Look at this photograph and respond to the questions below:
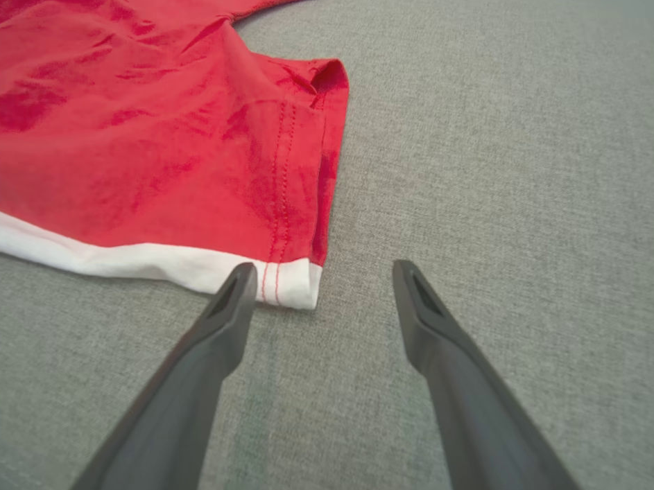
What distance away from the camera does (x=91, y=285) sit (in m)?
0.13

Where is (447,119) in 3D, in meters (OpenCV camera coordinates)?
(0.060, -0.062, 0.170)

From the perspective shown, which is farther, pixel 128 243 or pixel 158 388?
pixel 128 243

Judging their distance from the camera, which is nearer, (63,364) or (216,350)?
(216,350)

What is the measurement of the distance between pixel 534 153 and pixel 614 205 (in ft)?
0.13

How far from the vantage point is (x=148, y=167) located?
152 mm

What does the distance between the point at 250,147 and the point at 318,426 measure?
0.360 ft

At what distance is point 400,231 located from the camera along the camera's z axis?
0.14m

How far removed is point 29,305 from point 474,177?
19.4 cm

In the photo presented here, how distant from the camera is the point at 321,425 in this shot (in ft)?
0.35

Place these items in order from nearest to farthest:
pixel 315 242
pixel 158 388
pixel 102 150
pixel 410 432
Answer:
pixel 158 388 < pixel 410 432 < pixel 315 242 < pixel 102 150

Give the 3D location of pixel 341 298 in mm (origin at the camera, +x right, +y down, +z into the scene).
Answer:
(5, 19, 123)

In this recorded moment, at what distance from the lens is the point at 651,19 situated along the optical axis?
0.24 meters

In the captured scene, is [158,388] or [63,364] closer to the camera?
[158,388]

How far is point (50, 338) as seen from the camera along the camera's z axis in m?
0.12

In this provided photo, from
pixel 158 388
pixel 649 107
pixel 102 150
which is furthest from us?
pixel 649 107

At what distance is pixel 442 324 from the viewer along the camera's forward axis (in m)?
0.08

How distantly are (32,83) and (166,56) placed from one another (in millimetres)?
74

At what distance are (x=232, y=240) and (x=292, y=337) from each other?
0.04 metres

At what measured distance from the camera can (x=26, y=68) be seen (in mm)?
181

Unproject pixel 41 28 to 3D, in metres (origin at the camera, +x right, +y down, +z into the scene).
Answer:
(-0.176, -0.134, 0.194)

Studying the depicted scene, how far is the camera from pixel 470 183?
0.15m

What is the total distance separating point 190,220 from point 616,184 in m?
0.18
